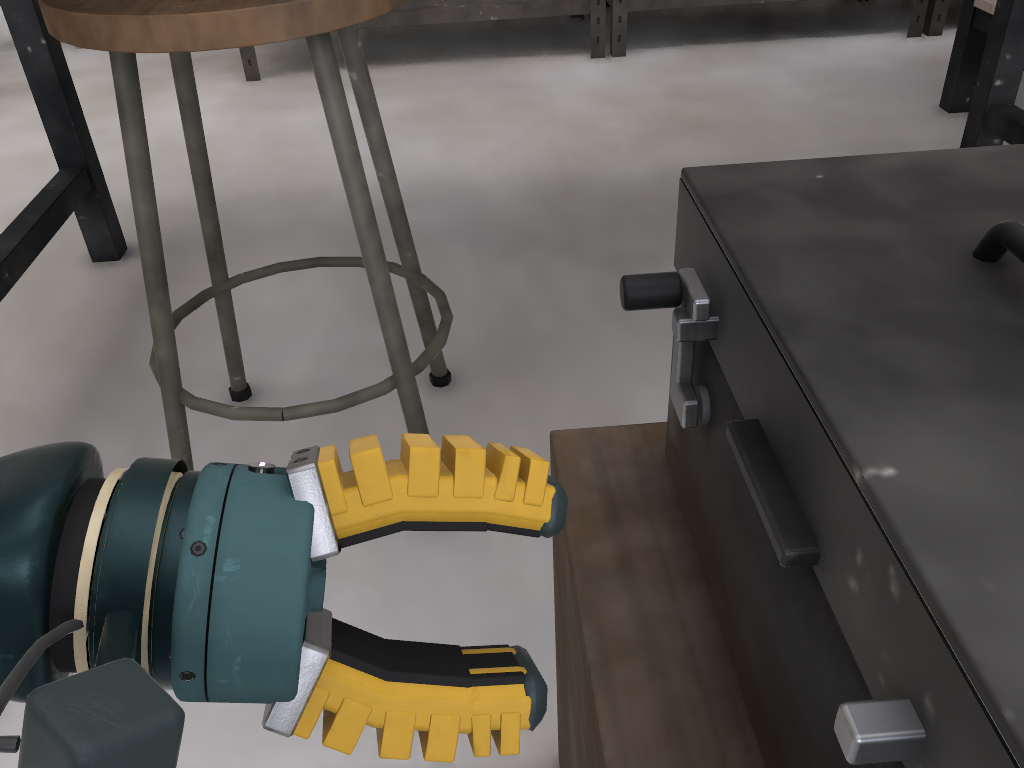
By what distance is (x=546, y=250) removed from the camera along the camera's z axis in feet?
5.072

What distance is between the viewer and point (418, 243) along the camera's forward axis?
1.591m

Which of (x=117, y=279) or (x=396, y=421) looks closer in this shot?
(x=396, y=421)

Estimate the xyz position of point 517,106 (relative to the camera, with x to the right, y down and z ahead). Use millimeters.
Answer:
(14, -682, 2182)

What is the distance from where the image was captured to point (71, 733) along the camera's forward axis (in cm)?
17.2

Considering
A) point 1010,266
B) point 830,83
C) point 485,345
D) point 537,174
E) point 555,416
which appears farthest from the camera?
point 830,83

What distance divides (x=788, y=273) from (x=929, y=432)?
10.0 centimetres

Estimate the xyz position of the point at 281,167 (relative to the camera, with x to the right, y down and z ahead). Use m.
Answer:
(-0.499, -0.469, 1.923)

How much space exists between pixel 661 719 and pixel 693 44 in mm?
2486

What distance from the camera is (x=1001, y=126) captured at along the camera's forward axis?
1.498m

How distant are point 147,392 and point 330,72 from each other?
666 millimetres

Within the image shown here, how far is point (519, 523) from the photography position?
0.882 ft

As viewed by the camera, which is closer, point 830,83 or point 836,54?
point 830,83

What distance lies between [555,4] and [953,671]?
96.73 inches

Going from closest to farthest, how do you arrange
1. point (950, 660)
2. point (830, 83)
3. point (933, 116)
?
point (950, 660) < point (933, 116) < point (830, 83)

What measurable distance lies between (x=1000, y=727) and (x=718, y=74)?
2346 millimetres

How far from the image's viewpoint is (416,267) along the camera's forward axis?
110.0cm

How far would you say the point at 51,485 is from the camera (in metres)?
0.237

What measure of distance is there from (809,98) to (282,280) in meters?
1.367

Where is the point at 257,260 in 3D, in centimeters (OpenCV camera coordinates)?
(-44.9, -21.8, 156.6)

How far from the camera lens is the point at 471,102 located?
7.295 feet

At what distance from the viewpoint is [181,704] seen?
0.828 m
